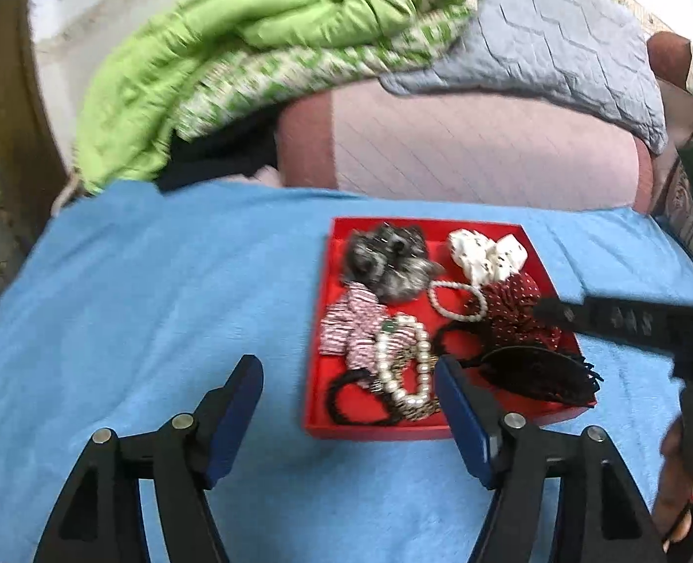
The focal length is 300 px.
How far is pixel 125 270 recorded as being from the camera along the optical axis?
327 mm

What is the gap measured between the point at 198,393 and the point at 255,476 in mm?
88

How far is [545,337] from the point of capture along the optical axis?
0.226 m

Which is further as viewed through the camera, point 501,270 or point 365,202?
point 365,202

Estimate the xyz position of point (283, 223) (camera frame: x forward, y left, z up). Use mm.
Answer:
(399, 86, 79)

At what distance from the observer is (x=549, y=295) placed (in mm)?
261

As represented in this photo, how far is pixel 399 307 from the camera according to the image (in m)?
0.289

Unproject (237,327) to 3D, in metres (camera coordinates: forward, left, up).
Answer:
(0.276, 0.104, -0.044)

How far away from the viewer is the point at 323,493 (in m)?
0.175

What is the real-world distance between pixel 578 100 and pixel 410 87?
322 millimetres

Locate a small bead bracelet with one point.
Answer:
(456, 299)

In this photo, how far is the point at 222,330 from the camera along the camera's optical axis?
273mm

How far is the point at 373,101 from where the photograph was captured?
39.7cm

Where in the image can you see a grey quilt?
(574, 46)

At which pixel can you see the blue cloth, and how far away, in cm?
(155, 297), 30.0 cm

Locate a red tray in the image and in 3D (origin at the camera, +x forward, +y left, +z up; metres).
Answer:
(377,432), at (0.181, -0.020, -0.099)

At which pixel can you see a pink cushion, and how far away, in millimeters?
(475, 149), 407 millimeters

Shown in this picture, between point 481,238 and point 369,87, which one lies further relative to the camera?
point 369,87

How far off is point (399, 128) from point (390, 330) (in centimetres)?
31.7

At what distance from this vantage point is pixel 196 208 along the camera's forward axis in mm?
417

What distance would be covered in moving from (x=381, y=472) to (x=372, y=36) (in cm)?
52.1

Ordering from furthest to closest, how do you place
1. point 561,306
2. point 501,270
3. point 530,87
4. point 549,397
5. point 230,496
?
1. point 530,87
2. point 501,270
3. point 549,397
4. point 230,496
5. point 561,306

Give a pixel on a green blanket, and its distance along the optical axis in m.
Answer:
[234,60], 0.398 m
